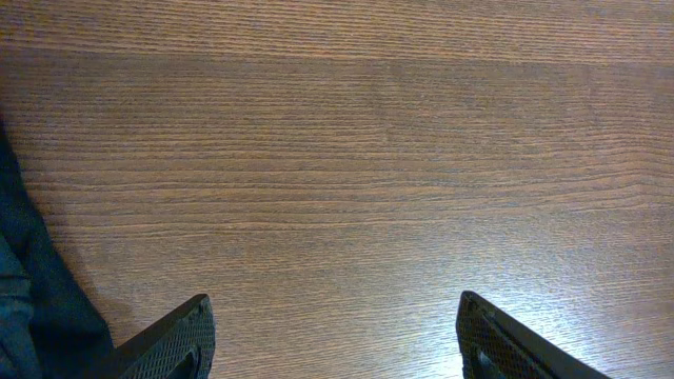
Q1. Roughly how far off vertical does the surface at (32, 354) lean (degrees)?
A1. 20 deg.

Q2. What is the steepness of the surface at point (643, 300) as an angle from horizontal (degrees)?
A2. 0 deg.

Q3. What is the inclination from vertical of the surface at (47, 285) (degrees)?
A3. 67 deg.

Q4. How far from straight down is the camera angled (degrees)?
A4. 10 deg.

